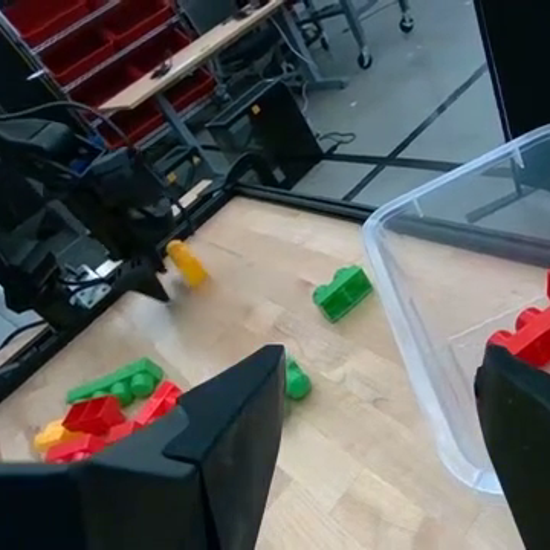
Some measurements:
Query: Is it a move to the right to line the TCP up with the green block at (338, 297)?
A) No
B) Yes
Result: A
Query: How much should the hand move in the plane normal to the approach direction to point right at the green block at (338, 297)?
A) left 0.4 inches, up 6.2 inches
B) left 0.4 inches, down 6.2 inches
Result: B
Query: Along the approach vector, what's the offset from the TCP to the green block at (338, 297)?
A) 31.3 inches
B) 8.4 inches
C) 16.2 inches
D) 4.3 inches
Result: C
